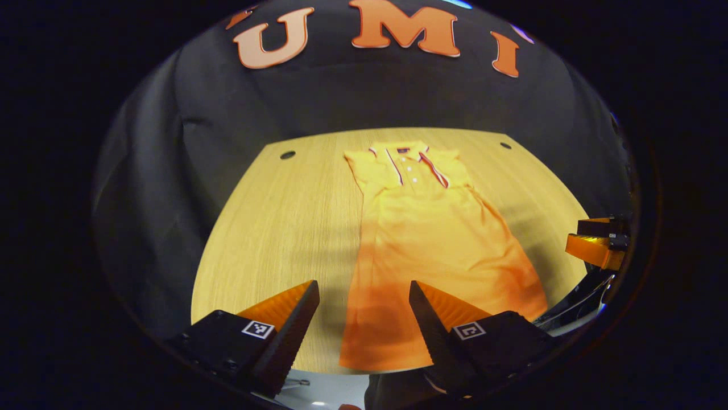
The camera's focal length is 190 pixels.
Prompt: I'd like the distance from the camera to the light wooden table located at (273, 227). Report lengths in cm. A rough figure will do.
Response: 28 centimetres

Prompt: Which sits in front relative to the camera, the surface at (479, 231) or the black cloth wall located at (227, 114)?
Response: the surface at (479, 231)

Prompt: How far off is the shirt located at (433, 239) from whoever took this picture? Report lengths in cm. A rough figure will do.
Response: 24 centimetres

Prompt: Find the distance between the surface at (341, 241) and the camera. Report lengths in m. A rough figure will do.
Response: 0.25 metres

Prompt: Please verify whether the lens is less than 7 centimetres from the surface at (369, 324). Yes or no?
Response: no

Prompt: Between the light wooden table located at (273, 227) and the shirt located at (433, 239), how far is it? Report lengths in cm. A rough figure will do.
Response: 26 centimetres

